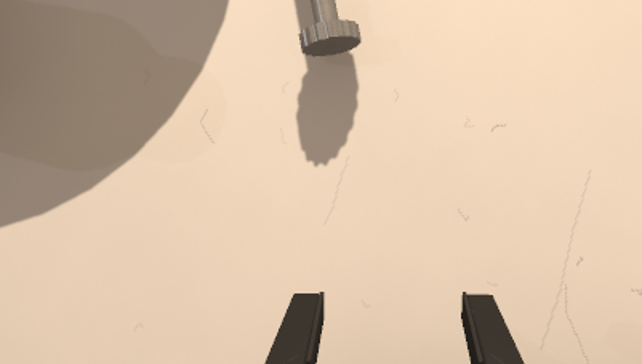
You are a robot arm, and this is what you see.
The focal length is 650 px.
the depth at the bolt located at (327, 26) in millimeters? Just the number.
198

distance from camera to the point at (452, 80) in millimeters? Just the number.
210

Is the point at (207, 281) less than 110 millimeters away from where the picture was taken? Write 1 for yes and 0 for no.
0

